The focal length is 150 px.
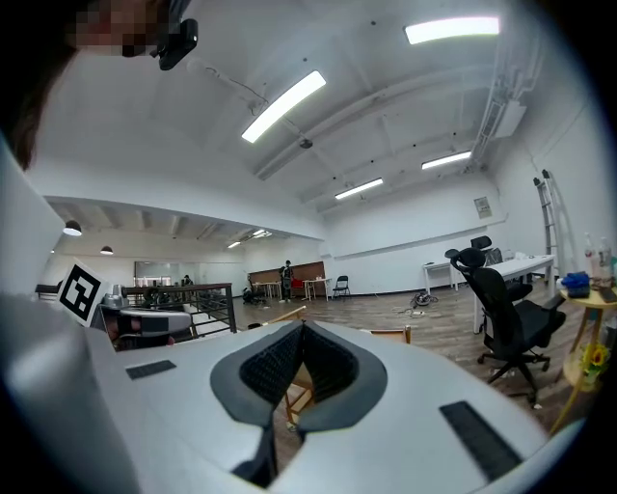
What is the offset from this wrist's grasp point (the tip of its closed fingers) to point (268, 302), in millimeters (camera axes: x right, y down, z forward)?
(-1463, 2018, 5419)

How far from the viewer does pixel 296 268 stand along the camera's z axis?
20.361 ft

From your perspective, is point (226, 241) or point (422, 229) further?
point (226, 241)

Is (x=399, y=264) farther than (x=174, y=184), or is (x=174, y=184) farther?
(x=399, y=264)

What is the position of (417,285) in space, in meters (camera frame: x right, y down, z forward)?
(3.251, 1.007, 3.561)

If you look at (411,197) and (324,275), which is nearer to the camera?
(411,197)

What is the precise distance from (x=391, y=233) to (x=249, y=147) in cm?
433.6

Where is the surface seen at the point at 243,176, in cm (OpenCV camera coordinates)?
(-134.1, -160.5, 282.0)

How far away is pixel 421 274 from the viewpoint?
351.6cm

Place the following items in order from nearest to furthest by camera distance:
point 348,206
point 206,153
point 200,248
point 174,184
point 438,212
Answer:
point 174,184 → point 206,153 → point 438,212 → point 348,206 → point 200,248

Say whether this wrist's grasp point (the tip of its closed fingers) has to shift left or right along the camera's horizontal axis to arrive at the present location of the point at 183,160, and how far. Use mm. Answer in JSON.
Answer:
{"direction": "left", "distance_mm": 2051}

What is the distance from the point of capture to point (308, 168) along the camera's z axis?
128.38 inches

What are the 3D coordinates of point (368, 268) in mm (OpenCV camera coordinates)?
(2037, 594, 4472)

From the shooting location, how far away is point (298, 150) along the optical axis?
260.7 centimetres

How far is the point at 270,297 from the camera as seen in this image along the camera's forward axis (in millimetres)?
6529

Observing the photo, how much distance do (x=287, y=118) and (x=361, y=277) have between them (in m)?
4.634

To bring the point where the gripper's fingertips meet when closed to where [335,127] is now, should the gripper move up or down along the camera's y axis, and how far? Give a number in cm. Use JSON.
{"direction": "up", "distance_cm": 223.3}

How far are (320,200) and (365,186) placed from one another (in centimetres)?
175.9

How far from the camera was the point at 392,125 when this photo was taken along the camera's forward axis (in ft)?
6.705

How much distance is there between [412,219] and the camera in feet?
12.019

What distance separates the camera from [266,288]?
6823 millimetres

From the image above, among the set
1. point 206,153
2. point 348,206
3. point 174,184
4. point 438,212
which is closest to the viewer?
point 174,184

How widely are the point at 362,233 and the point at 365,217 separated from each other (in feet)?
1.697

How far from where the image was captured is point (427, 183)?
333.9 cm

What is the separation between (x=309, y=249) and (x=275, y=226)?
8.750ft

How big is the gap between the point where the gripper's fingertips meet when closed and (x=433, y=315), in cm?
296.4

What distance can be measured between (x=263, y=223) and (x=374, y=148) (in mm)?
2977
